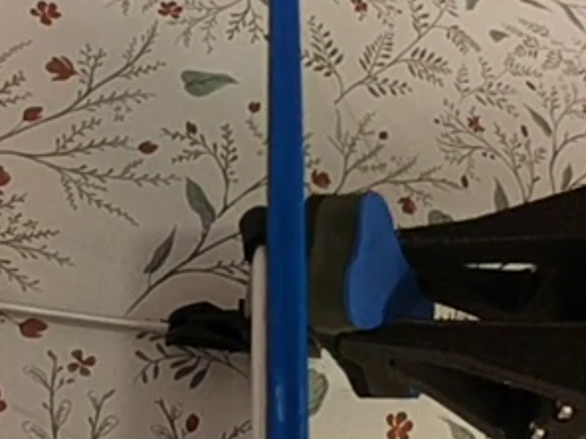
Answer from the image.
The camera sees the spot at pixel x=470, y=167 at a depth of 0.43 m.
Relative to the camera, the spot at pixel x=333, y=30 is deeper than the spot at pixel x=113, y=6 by 0.06 m.
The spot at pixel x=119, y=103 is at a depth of 0.34 m.
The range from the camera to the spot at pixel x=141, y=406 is 0.28 m.
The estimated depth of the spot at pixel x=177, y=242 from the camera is 0.32 m.
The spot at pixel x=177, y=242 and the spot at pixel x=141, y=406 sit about 0.08 m from each other.
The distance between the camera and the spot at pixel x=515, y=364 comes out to 0.16 m.
